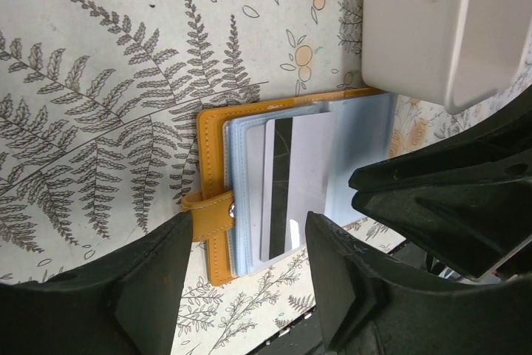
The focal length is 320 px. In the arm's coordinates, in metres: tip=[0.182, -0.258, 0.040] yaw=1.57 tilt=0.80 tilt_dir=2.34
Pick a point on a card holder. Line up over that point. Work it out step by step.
Card holder: pixel (209, 203)
Spot straight below the gripper: (229, 207)
Error right in the image: about -0.011 m
Error up in the image: about 0.005 m
Image right, in the arm's axes = (cos(yaw), sin(yaw)) = (cos(1.57), sin(1.57)) = (0.001, 1.000)
Image up, in the arm's axes = (-sin(yaw), cos(yaw)) = (-1.000, 0.001)
Move = error right * image right + error up * image up = -0.011 * (0.001, 1.000) + 0.005 * (-1.000, 0.001) = (-0.005, -0.011) m
Target = tip + move = (0.182, -0.258) + (-0.005, -0.011) = (0.177, -0.269) m
Distance to move = sqrt((-0.005)^2 + (-0.011)^2) = 0.012 m
Lined up before the move (within 0.02 m)? 0.012 < 0.02, so yes
